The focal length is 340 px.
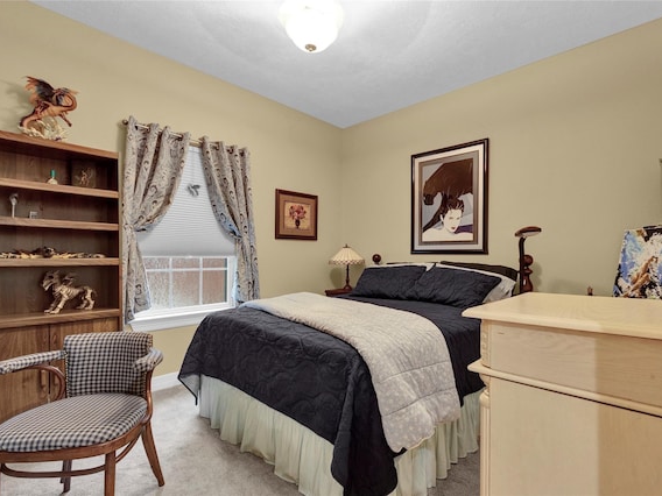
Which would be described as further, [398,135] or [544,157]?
[398,135]

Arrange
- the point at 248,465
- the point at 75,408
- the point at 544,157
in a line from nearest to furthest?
1. the point at 75,408
2. the point at 248,465
3. the point at 544,157

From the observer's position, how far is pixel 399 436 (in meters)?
1.37

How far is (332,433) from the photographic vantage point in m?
1.42

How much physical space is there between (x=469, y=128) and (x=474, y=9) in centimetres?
120

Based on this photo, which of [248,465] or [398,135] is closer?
[248,465]

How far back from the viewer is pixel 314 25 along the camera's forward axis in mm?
2069

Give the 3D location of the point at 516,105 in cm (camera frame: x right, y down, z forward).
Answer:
(169, -130, 308)

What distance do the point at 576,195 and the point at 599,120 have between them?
0.59 metres

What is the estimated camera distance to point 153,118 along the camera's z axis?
9.55 feet

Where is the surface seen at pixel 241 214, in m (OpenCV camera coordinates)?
(-0.88, -0.33, 3.37)

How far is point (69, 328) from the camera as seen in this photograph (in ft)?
7.32

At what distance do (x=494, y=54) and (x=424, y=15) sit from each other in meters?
0.85

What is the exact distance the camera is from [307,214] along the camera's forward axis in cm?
412

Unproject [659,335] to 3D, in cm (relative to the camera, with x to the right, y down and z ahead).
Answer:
(62, 17, 64)

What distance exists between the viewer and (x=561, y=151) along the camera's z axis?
2.83 m

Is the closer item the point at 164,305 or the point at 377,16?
the point at 377,16

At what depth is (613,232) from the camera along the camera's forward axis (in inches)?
101

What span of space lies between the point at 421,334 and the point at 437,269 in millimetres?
1493

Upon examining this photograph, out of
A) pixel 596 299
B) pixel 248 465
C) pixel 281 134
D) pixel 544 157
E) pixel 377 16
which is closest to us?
pixel 596 299

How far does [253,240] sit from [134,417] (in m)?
2.13

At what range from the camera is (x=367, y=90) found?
3496 mm

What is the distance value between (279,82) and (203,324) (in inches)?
94.7
